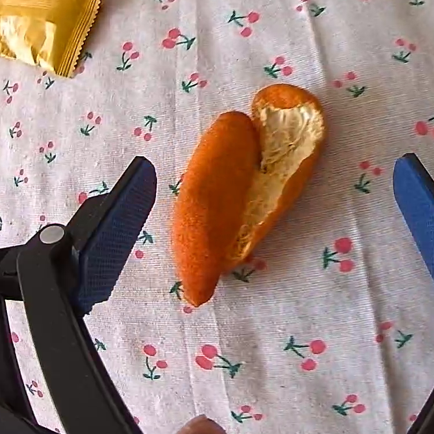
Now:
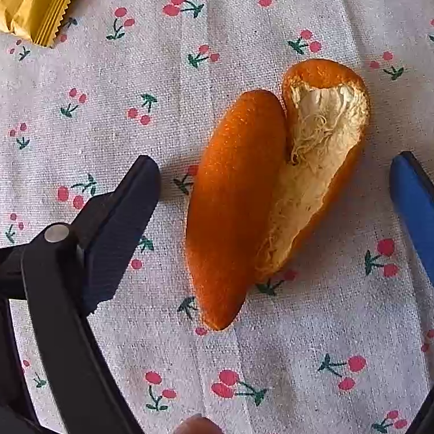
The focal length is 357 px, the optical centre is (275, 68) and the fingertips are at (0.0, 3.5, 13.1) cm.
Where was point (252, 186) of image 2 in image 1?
[224, 190]
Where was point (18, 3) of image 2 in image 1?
[41, 41]
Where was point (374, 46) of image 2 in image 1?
[339, 67]
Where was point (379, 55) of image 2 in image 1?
[343, 75]
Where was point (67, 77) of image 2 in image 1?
[85, 103]
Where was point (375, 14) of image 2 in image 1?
[342, 37]
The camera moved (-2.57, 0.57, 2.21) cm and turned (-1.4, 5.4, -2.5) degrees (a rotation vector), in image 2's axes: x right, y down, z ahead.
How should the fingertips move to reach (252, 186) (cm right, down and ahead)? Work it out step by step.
In image 1: (224, 190)
Lens distortion: small
With the camera's turn undone = (224, 190) rotated by (1.4, -5.4, 2.5) degrees = (184, 179)
Shift in x = 184 − 252 = -68 px
Pixels from centre = 184 − 275 = -91 px
Depth = (focal length × move right − pixels from centre × move ahead) ÷ shift = (357 × (-2.57) − (-91) × 2.21) ÷ (-68) = (-917.49 − (-201.11)) ÷ (-68) = -716.38 ÷ (-68) = 10.5 cm
Right of the camera = (x − centre x) × depth ÷ focal length = (252 − 275) × 10.5 ÷ 357 = -0.7 cm
Down from the camera = (y − centre y) × depth ÷ focal length = (186 − 68) × 10.5 ÷ 357 = 3.5 cm
From the fingertips = (right, down, depth) − fingertips = (-0.7, 3.5, 10.5) − (0.0, 3.5, 13.1) = (-0.7, 0.0, -2.6) cm
Between the fingers? yes
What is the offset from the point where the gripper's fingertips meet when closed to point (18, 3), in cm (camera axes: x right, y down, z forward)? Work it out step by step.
In image 1: (41, 41)
Lens distortion: too large to triangulate
Depth by eye ≈ 14.4 cm
Right of the camera ≈ -13.0 cm
Down from the camera ≈ -3.3 cm
From the fingertips = (right, down, depth) − fingertips = (-13.0, -3.3, 14.4) − (0.0, 3.5, 13.1) = (-13.0, -6.8, 1.3) cm
Between the fingers? no
